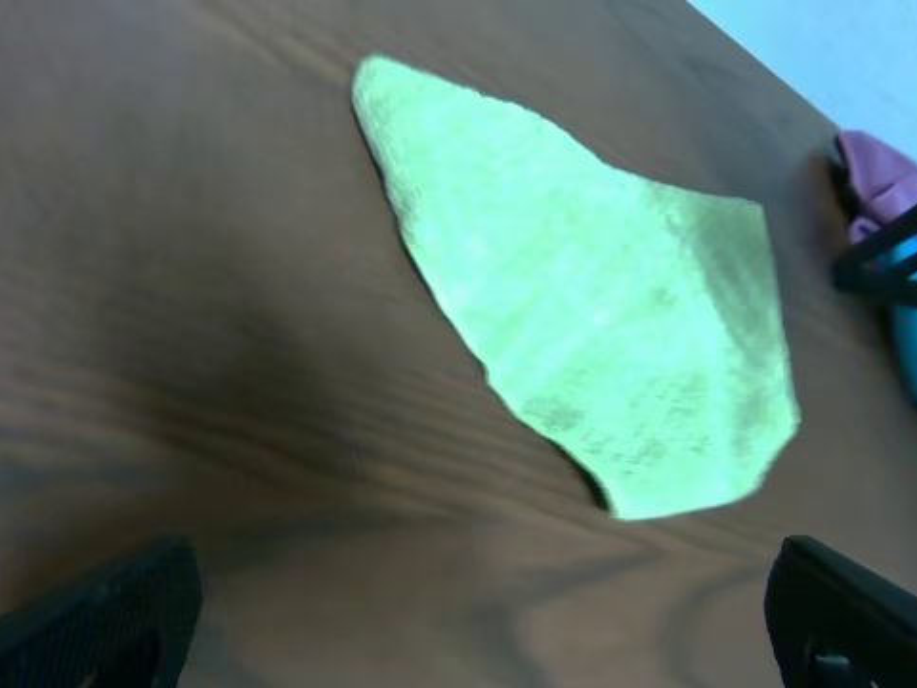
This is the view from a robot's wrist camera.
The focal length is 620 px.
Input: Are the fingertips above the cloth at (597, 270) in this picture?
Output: No.
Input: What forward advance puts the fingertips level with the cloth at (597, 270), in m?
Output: Looks like 0.223 m.
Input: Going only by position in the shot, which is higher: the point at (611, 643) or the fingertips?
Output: In the shot, the fingertips appear higher than the point at (611, 643).
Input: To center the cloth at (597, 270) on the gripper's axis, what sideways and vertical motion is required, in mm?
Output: Move the gripper 60 mm to the right and 30 mm down.
